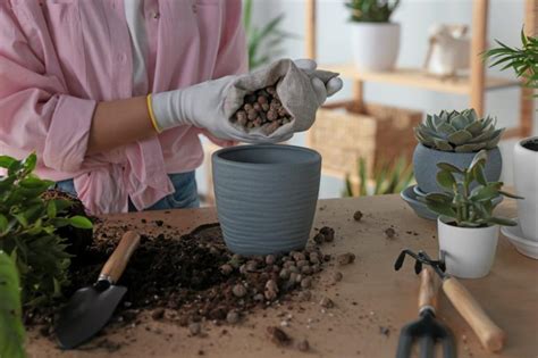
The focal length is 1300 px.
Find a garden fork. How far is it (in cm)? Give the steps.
Location: (460, 300)
Edge pixels: (410, 250), (503, 346)
Span in the image = √((503 - 410)² + (346 - 250)²) = 134 px
Physical span ≈ 14.7 cm
Depth = focal length · physical span / span in the image = 1300 · 14.7 / 134 = 142.6 cm
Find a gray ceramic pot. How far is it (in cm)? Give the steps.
Location: (266, 197)
Edge pixels: (255, 254), (275, 146)
Span in the image = √((275 - 255)² + (254 - 146)²) = 110 px
Physical span ≈ 13.6 cm
Depth = focal length · physical span / span in the image = 1300 · 13.6 / 110 = 160.7 cm
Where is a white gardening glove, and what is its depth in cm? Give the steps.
Location: (217, 108)
Edge pixels: (153, 115), (339, 88)
Span in the image = √((339 - 153)² + (115 - 88)²) = 188 px
Physical span ≈ 26.6 cm
Depth = focal length · physical span / span in the image = 1300 · 26.6 / 188 = 183.9 cm
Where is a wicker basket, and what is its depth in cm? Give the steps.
Location: (362, 136)
Edge pixels: (309, 143), (420, 122)
Span in the image = √((420 - 309)² + (143 - 122)²) = 113 px
Physical span ≈ 29.8 cm
Depth = focal length · physical span / span in the image = 1300 · 29.8 / 113 = 342.8 cm
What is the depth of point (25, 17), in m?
1.875
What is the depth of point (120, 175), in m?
1.989
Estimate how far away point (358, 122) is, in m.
3.349
